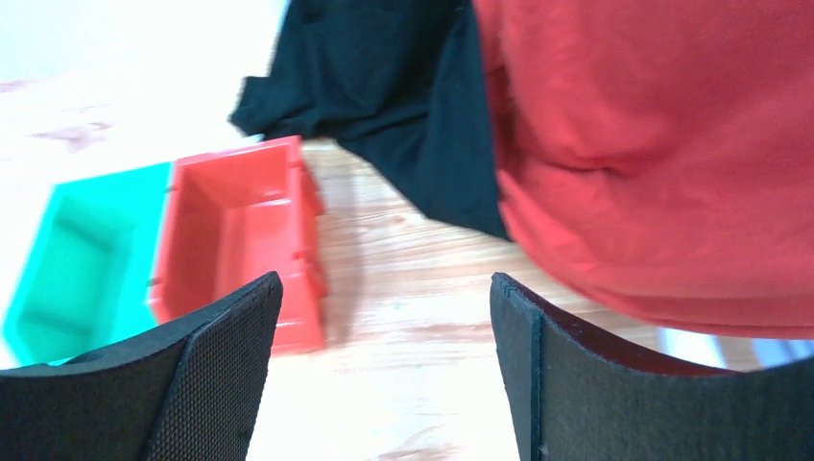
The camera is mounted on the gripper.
After a 7 centimeters push forward along its pointing axis, is the end effector still shy of the green plastic bin at (77,309)? (yes/no)

Yes

Tell me which way, left or right, the TCP should go for the red plastic bin at (244,204). Reply in plain English.

Left for the red plastic bin at (244,204).

How far forward must the end effector still travel before its fingertips draw even with the red plastic bin at (244,204)? Give it in cm. Reply in plain English.

About 21.6 centimeters along the axis.

Must the jaws be moved left so they line up with the green plastic bin at (77,309)? (yes/no)

Yes

